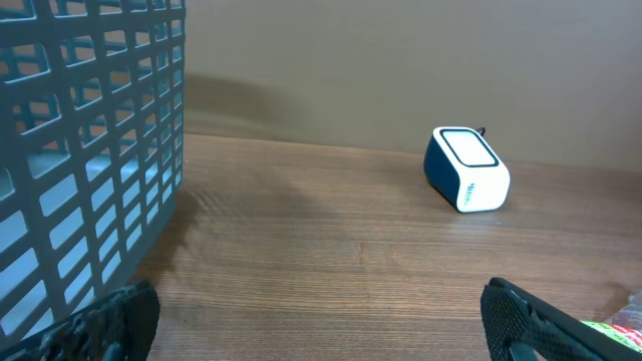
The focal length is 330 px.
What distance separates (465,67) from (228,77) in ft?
1.365

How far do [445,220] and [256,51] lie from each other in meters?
0.403

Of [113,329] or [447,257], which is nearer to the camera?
[113,329]

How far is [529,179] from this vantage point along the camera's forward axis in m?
0.601

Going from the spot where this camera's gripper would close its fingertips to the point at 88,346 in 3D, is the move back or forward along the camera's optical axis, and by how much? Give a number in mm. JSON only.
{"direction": "back", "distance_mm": 27}

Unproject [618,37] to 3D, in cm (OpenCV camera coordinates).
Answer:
(49.9, -24.3, 54.5)

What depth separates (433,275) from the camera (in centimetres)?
35.5

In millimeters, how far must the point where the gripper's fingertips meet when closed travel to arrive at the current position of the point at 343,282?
249

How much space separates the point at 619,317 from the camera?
31.7 cm

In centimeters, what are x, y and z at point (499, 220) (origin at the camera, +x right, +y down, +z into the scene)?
(25.5, 5.6, 46.9)

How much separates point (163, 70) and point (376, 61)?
37.9 centimetres

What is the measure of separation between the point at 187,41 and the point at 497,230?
1.833ft

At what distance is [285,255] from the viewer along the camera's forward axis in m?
0.357

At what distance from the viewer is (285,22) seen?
523mm

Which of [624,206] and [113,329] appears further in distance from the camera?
[624,206]

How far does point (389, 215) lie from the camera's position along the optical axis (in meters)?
0.450

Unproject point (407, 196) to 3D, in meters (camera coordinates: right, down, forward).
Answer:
(0.130, 0.022, 0.499)

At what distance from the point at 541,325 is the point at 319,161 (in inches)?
19.77

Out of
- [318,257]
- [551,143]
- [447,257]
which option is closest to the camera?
[318,257]

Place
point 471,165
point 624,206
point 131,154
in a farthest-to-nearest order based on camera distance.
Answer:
point 624,206, point 471,165, point 131,154

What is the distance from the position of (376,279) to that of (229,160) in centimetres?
31.4

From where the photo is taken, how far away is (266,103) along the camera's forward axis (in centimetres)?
59.4

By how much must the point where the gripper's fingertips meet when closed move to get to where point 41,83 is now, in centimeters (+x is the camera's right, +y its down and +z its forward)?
(-12.7, -7.8, 5.1)

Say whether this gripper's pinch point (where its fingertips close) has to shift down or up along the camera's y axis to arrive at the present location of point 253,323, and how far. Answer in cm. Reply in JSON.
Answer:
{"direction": "down", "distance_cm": 8.9}

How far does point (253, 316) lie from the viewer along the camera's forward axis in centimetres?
28.6

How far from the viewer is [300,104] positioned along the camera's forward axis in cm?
59.7
